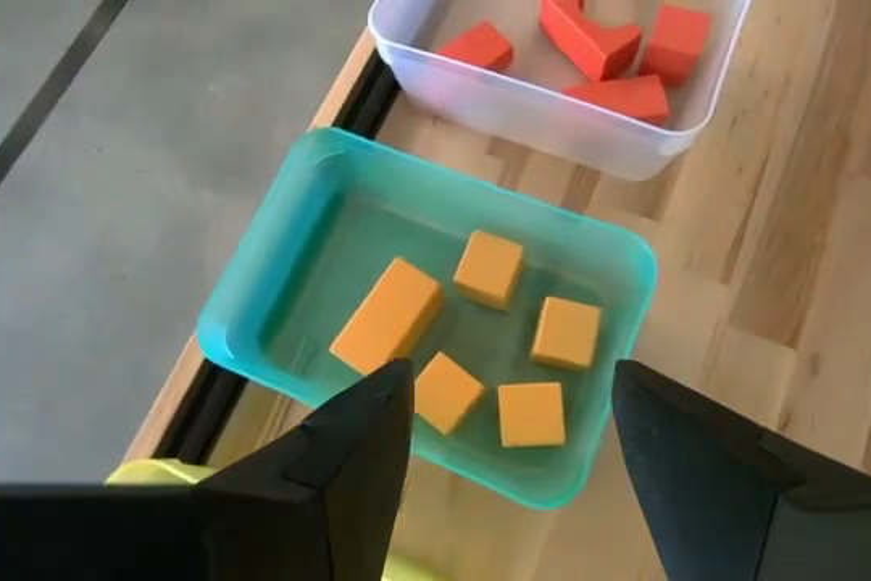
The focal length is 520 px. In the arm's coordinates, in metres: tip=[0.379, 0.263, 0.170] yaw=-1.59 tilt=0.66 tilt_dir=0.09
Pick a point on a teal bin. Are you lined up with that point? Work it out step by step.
Teal bin: pixel (262, 259)
Where the gripper would land if it went straight down: (524, 429)
Error right in the image ~ -0.128 m
Error up in the image ~ 0.083 m
Image right, in the arm's axes = (cos(yaw), sin(yaw)) = (cos(-1.59), sin(-1.59)) = (-0.019, -1.000)
Image up, in the arm's axes = (-sin(yaw), cos(yaw)) = (1.000, -0.019)
Move = error right * image right + error up * image up = -0.128 * (-0.019, -1.000) + 0.083 * (1.000, -0.019) = (0.085, 0.126) m
Goal = tip + move = (0.379, 0.263) + (0.085, 0.126) = (0.464, 0.389) m
Length of the move = sqrt(0.085**2 + 0.126**2) = 0.152 m
Lined up (within 0.02 m)? 0.152 >= 0.02, so no
